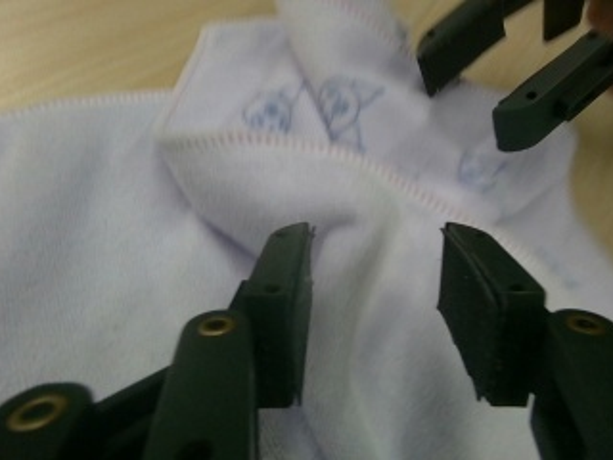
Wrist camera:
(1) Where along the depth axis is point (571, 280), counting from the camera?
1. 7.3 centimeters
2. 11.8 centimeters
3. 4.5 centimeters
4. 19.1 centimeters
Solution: 4.
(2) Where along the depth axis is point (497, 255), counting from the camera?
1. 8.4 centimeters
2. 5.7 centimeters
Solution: 1.
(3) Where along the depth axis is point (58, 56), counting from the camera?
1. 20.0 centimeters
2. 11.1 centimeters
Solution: 1.
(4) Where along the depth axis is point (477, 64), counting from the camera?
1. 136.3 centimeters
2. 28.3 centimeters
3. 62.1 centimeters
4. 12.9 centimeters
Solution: 2.
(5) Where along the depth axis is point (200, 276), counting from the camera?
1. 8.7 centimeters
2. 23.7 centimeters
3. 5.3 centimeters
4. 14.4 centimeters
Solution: 4.
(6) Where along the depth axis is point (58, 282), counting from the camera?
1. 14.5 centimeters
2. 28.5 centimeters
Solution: 1.
